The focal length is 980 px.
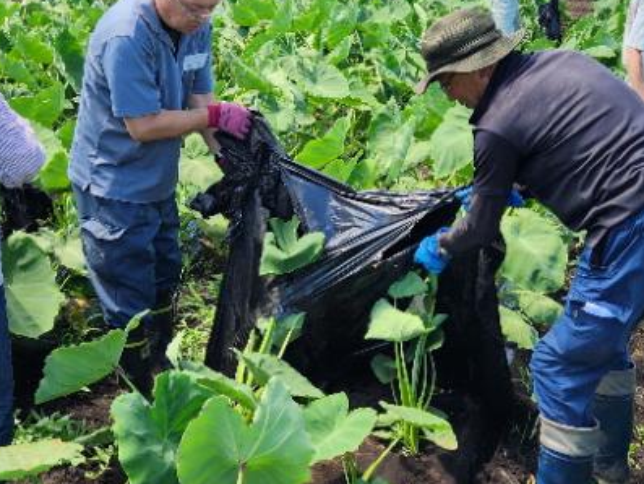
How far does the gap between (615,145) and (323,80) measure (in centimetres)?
381

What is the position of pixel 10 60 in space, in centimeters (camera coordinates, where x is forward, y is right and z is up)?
(680, -218, 127)

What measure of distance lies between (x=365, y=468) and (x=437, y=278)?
26.6 inches

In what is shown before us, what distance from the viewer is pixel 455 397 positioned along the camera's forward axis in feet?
12.0

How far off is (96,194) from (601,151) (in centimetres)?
161

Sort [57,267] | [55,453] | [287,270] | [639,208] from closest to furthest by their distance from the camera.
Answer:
[55,453] → [639,208] → [287,270] → [57,267]

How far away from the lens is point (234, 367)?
3438 millimetres

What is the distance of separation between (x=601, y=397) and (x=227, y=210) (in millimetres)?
1375

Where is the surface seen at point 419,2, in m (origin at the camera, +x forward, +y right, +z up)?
(11.34, 1.12, 2.77)

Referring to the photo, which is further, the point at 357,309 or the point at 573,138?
the point at 357,309

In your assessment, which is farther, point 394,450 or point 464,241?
point 394,450

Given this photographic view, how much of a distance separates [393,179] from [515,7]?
5022mm

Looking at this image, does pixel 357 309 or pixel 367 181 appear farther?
pixel 367 181

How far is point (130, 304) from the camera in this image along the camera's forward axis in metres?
3.43

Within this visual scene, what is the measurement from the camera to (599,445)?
3234 mm

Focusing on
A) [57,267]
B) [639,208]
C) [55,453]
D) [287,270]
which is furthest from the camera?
[57,267]

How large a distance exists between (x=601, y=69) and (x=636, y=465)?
1506 mm

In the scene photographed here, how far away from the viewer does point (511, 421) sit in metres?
3.62

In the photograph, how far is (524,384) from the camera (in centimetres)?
384

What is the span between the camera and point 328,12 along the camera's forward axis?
9.78m

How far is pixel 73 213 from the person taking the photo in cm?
478

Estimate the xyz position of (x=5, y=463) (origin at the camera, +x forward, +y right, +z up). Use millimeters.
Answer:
(2235, -722, -505)

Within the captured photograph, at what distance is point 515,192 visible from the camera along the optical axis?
10.7ft
